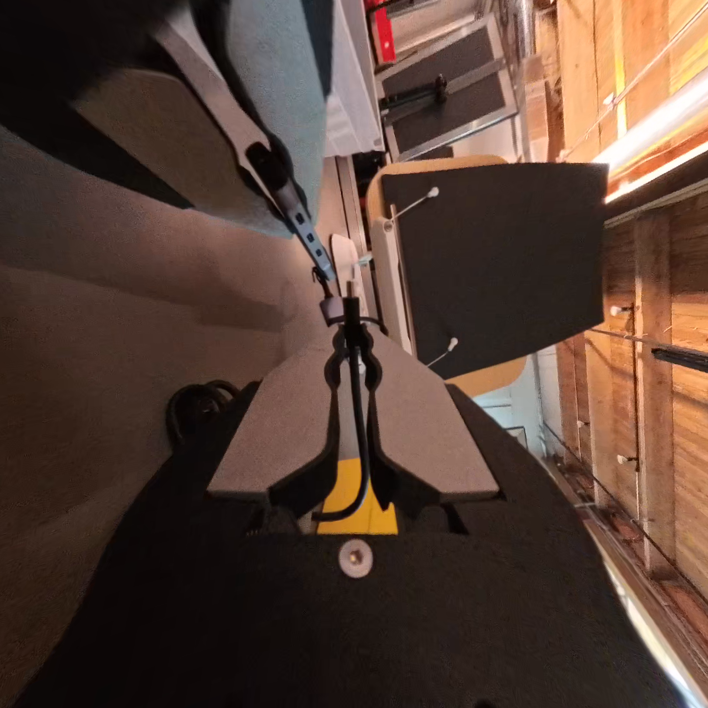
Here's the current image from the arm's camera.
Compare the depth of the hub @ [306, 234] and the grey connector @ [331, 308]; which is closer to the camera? The nearer to the camera, of the hub @ [306, 234] and the grey connector @ [331, 308], is the hub.
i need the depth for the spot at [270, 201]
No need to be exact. Relative to the camera, the spot at [270, 201] sits at a depth of 127 millimetres.
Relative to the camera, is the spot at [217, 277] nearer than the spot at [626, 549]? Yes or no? Yes
